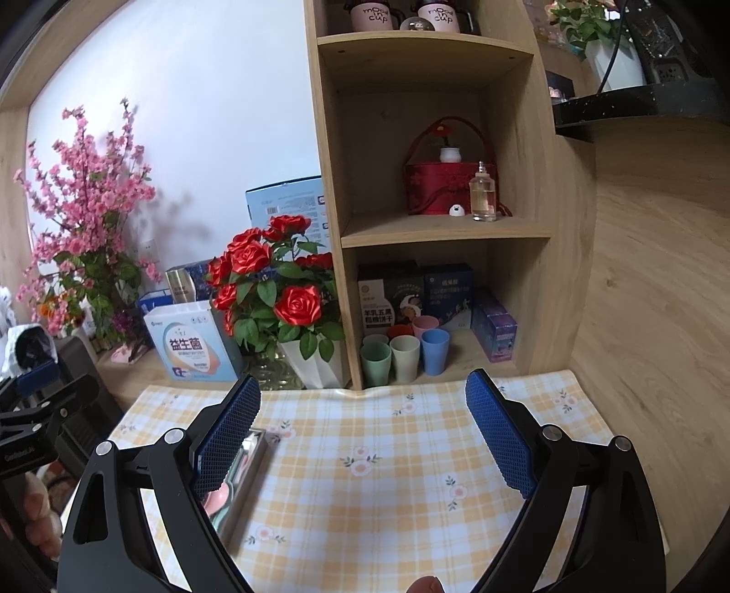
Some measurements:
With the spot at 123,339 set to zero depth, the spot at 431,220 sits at -29.8 centimeters.
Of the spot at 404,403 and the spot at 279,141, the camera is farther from the spot at 279,141.
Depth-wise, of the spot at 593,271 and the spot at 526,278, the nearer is the spot at 593,271.
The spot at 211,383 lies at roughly 73.1 centimeters from the camera.
